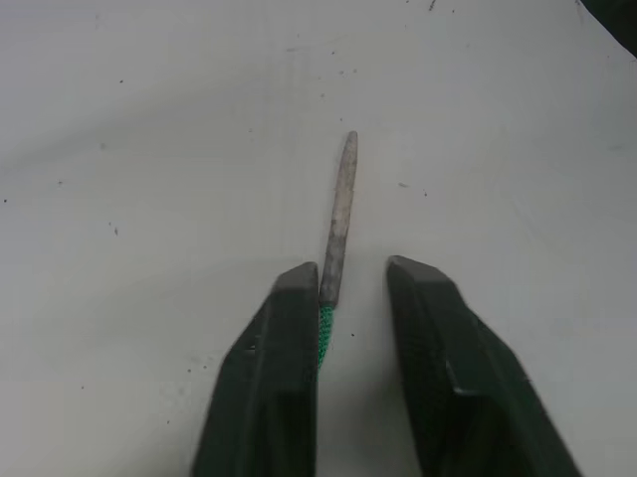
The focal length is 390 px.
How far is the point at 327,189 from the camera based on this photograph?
11.3 centimetres

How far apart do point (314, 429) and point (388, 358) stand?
0.03m

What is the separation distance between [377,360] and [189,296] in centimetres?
5.1

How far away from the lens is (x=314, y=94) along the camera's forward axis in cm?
13.1

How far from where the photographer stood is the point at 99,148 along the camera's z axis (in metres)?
0.13

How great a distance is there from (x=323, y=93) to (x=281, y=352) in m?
0.09

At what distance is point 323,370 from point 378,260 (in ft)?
0.10

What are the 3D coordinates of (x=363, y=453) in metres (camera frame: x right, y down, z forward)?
(0.009, 0.045, 0.080)

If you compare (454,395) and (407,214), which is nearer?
(454,395)

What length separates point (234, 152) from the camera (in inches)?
4.84

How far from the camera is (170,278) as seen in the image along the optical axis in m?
0.10

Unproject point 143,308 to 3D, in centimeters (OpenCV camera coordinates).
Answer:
(-4.6, 1.9, 10.2)

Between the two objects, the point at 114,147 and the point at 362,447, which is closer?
the point at 362,447

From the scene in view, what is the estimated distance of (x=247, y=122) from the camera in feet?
0.42

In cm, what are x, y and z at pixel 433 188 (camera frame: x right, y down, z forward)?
(3.2, -1.4, 11.0)

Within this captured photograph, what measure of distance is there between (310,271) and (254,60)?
94 mm

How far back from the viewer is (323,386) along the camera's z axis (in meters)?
0.09

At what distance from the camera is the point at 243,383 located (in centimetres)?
6.4

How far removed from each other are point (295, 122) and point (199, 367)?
78 millimetres

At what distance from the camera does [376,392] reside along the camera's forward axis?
87 millimetres

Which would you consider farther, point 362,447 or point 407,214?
point 407,214

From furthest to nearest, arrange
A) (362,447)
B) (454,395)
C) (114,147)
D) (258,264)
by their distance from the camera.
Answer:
1. (114,147)
2. (258,264)
3. (362,447)
4. (454,395)

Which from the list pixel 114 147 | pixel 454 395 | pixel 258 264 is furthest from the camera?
pixel 114 147
